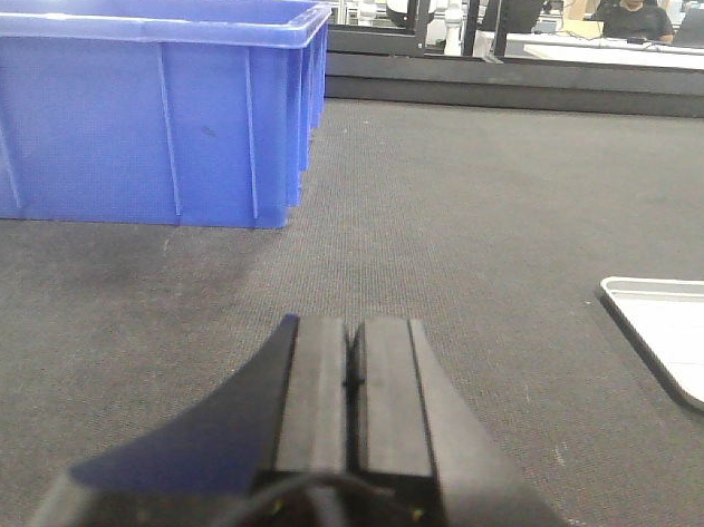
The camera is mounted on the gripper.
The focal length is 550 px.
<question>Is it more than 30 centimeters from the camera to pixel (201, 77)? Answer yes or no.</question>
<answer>Yes</answer>
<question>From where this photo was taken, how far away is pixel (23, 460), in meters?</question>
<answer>Maybe 0.254 meters.</answer>
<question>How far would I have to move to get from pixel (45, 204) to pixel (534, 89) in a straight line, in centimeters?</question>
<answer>approx 83.9 centimeters</answer>
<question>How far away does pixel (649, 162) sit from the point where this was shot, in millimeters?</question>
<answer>Roughly 759 millimeters from the viewpoint.</answer>
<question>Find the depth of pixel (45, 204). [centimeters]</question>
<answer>Its depth is about 47.1 centimeters.</answer>
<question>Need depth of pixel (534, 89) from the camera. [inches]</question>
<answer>Roughly 39.3 inches from the viewpoint.</answer>
